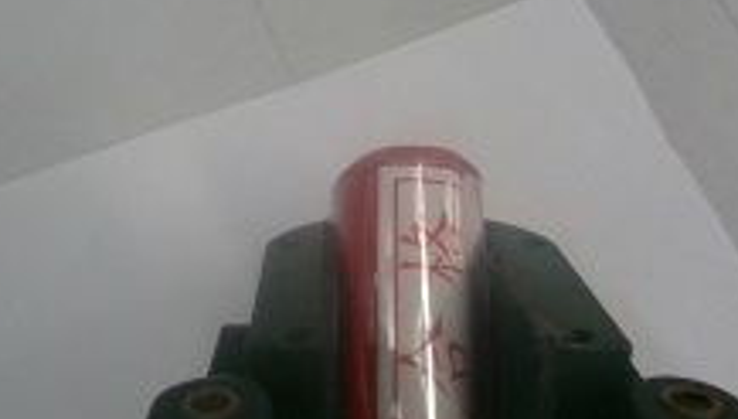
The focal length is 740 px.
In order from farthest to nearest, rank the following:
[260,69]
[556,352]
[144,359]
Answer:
1. [260,69]
2. [144,359]
3. [556,352]

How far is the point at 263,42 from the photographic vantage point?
151mm

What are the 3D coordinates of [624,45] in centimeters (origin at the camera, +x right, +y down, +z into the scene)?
(5.3, -3.4, 15.7)

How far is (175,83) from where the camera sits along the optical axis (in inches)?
5.79

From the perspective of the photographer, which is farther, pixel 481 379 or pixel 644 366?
pixel 644 366

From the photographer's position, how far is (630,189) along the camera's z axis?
143 mm

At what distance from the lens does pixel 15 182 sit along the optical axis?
0.14 meters

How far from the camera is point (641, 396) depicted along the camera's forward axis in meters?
0.07

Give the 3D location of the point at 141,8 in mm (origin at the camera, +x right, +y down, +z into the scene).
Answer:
(-47, -41, 152)

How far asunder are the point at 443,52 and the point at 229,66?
0.04 metres

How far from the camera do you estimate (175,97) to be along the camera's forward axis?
0.479 ft

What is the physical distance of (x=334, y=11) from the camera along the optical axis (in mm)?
155

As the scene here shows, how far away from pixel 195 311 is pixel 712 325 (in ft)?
0.30

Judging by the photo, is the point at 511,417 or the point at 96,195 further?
the point at 96,195

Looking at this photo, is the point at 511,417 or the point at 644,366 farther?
the point at 644,366

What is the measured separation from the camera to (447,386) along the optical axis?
0.09m

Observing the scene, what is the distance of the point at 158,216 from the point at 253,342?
0.218 feet

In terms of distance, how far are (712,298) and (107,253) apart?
11.1 centimetres

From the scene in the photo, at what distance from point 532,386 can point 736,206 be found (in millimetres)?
90

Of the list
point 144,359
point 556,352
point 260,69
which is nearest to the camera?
point 556,352

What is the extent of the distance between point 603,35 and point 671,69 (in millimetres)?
16

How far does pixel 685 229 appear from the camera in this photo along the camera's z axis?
0.461ft

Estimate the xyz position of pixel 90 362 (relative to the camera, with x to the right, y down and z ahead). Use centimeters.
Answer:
(-4.9, 2.7, 12.7)
